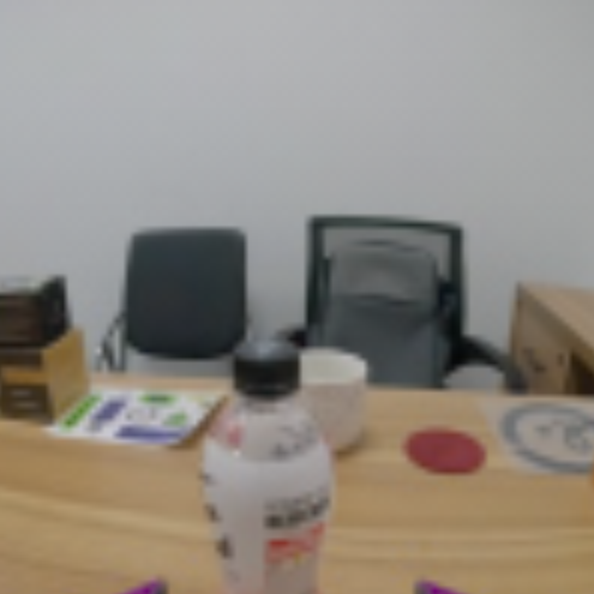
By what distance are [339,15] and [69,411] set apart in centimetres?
152.8

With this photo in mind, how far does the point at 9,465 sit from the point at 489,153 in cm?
164.8

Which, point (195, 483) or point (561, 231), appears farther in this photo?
point (561, 231)

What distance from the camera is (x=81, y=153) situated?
5.735 feet

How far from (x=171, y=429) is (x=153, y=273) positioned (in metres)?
1.056

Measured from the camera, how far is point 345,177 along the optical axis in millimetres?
1713

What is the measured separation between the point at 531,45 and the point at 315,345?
4.283ft

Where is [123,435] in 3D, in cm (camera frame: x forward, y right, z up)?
(56.0, -19.9, -15.1)

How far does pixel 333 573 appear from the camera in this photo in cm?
35.8

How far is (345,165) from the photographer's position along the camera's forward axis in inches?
67.00

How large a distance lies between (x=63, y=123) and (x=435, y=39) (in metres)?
1.322

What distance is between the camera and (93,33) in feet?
5.371

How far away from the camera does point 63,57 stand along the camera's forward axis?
5.457 feet

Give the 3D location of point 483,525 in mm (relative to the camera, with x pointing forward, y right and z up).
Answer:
(411, 166, -195)

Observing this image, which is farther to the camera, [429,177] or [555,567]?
[429,177]

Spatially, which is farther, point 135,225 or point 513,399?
point 135,225

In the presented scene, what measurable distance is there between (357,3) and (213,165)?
753mm

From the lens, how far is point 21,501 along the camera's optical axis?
427 mm

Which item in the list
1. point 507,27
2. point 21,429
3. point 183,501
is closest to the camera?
point 183,501

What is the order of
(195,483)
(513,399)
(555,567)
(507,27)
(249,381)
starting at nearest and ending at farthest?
(249,381)
(555,567)
(195,483)
(513,399)
(507,27)

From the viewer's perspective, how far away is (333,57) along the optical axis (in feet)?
5.316

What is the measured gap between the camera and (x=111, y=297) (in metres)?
1.865

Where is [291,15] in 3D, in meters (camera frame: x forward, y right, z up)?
(1.593, -0.019, 0.969)
